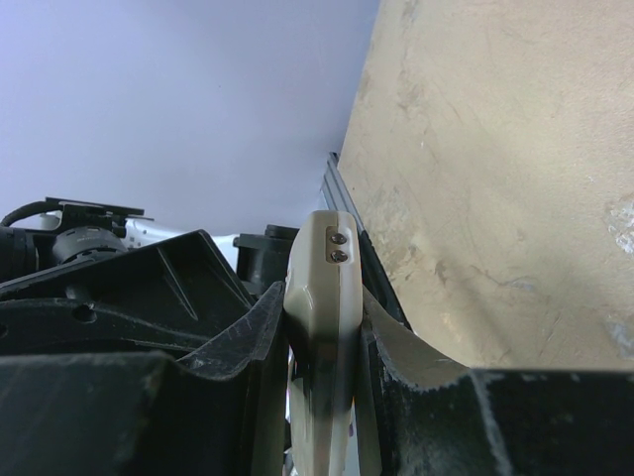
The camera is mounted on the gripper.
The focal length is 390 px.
Q: If I'm looking through this camera, how far away is the point at (124, 119)?
A: 62.6 centimetres
Q: What's the range from the camera to the point at (462, 125)?
A: 32.1 centimetres
Q: From the camera, how far is the point at (185, 78)?
A: 60.4 centimetres
Q: How far from the camera would you say the point at (26, 311) is?
A: 15.2 centimetres
Q: Camera-to-point at (248, 334) range?
A: 9.3 centimetres
Q: Depth of the point at (381, 432) from the viewer?
A: 6.8 centimetres
